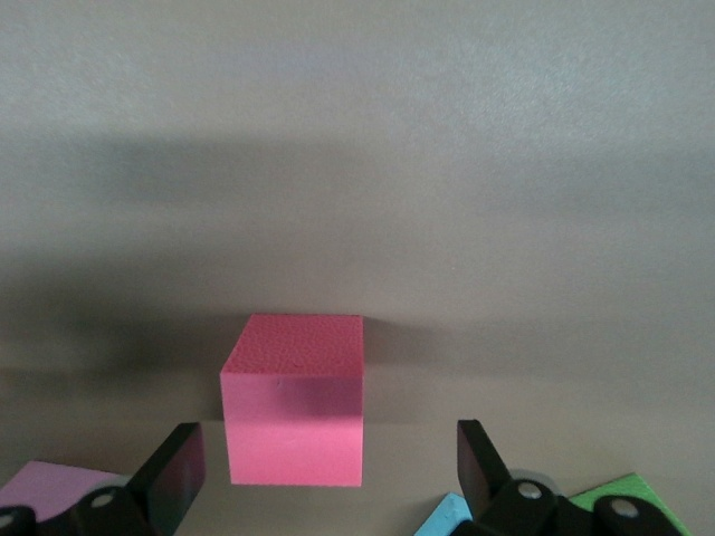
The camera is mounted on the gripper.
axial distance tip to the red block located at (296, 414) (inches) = 0.7
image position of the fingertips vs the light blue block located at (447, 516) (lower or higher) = higher
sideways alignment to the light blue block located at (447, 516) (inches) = 2.6 to the right
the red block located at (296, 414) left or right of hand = left
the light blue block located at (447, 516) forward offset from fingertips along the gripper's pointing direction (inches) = 3.4
